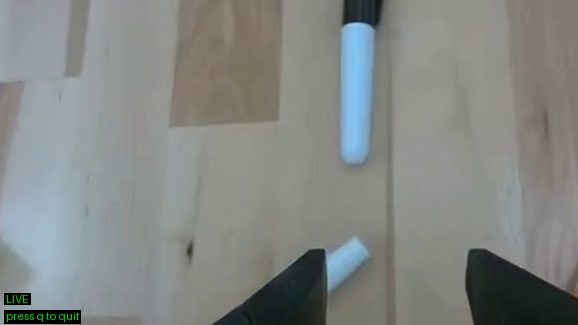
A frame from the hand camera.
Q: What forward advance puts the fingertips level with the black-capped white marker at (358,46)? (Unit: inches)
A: around 2.9 in
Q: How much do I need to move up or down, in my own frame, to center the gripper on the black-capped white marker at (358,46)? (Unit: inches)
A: 1.8 in up
